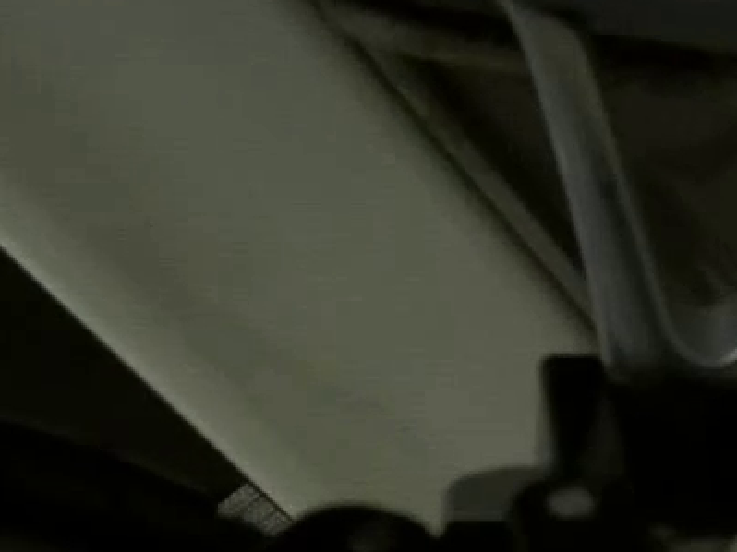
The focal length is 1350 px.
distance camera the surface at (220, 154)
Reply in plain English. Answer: From where the picture was taken, the surface at (220, 154) is about 244 mm away.
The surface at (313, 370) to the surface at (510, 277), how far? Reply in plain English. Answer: Between the surface at (313, 370) and the surface at (510, 277), the distance is 42 mm.
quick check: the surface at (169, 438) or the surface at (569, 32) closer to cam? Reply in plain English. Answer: Depth-wise, of the surface at (169, 438) and the surface at (569, 32), the nearer is the surface at (569, 32).
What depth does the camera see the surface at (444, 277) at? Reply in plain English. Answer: The range from the camera to the surface at (444, 277) is 256 mm.
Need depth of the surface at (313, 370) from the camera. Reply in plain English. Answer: The estimated depth of the surface at (313, 370) from the camera is 263 mm.
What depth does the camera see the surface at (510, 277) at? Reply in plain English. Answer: Relative to the camera, the surface at (510, 277) sits at a depth of 257 mm.
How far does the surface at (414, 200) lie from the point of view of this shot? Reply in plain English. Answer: From the viewpoint of this photo, the surface at (414, 200) is 249 mm away.
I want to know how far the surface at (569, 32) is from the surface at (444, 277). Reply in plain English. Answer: Straight-line distance, the surface at (569, 32) to the surface at (444, 277): 102 mm.
